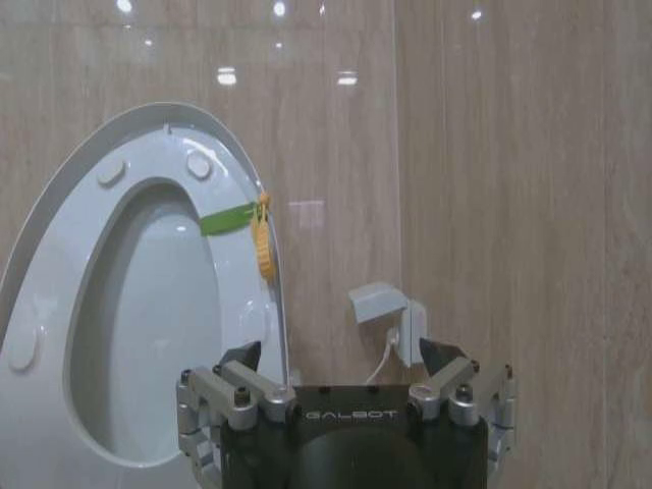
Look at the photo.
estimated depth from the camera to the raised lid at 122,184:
49.6 cm.
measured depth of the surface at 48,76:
73.8 cm.
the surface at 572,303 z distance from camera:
35.0 cm.
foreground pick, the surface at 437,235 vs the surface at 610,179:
The surface at 610,179.
